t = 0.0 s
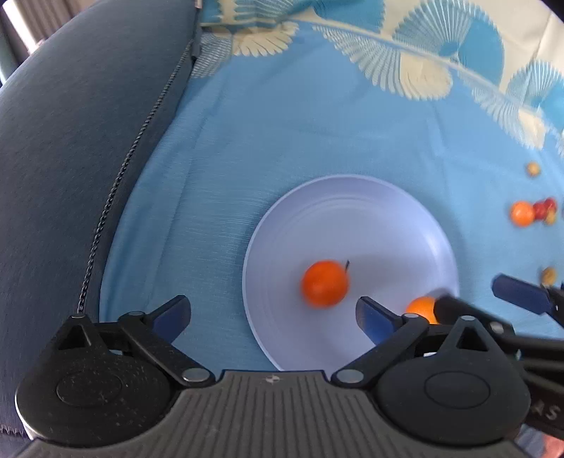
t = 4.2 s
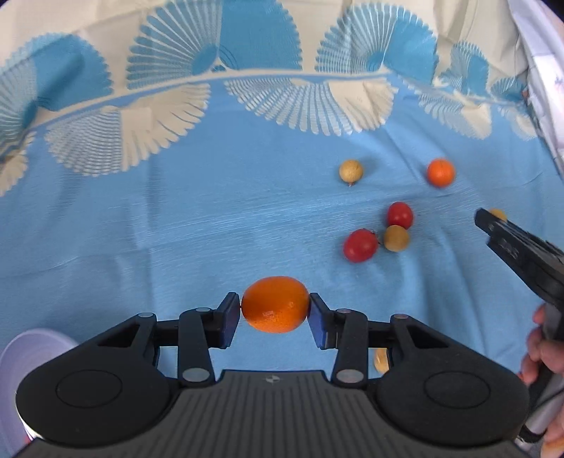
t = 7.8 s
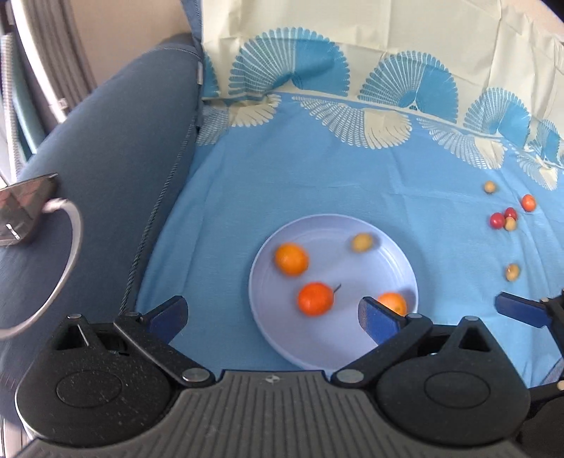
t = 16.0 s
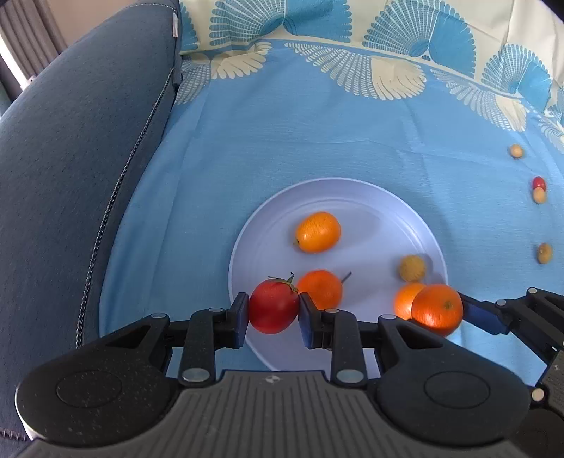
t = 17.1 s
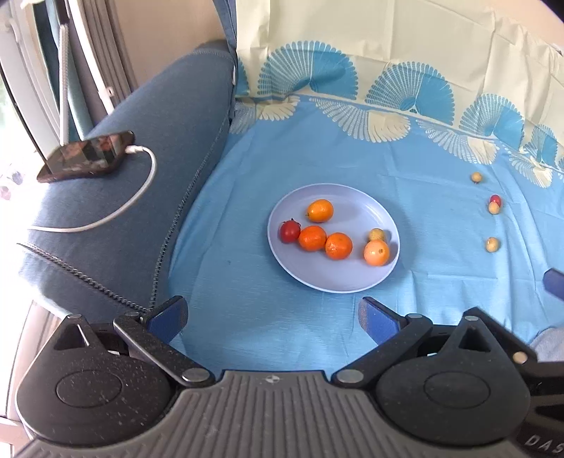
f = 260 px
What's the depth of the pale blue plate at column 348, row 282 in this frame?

0.341 m

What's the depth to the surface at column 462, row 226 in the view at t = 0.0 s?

0.247 m

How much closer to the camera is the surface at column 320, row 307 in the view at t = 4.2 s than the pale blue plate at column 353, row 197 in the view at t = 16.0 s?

0.136 m

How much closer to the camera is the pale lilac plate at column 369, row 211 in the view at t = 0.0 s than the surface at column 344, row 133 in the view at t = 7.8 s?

0.219 m

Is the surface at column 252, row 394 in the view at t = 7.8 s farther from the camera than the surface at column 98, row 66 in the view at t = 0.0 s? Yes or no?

no

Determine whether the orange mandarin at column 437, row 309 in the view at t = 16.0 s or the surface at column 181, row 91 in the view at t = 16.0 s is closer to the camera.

the orange mandarin at column 437, row 309 in the view at t = 16.0 s

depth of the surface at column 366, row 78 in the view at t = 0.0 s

0.311 m

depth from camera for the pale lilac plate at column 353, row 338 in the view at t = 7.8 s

0.261 m

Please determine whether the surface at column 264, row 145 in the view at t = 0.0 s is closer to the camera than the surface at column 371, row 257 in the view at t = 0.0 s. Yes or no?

no

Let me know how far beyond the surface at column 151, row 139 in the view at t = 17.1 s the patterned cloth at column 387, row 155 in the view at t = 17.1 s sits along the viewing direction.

0.184 m

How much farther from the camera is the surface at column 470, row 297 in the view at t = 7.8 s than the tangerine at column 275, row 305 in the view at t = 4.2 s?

0.158 m

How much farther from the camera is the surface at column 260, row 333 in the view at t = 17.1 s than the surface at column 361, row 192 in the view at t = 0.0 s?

0.072 m

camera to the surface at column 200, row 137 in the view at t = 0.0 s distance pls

0.271 m

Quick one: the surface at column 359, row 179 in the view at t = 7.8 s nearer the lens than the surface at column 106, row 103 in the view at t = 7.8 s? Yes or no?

no

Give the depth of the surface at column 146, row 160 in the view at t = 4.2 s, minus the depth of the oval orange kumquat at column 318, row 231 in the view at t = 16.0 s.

0.052 m

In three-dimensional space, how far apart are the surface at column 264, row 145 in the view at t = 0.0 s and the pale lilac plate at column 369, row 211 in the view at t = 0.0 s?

0.129 m

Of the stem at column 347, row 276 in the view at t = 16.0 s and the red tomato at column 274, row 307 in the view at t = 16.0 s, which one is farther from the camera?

the stem

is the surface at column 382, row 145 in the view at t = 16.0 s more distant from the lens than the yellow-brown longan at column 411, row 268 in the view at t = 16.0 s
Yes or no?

yes

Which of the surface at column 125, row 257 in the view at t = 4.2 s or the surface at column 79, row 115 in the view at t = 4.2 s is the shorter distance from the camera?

the surface at column 125, row 257 in the view at t = 4.2 s

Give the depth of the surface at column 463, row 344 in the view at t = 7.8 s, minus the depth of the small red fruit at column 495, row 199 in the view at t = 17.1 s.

-0.341 m

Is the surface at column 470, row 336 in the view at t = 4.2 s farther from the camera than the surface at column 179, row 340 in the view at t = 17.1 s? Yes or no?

no

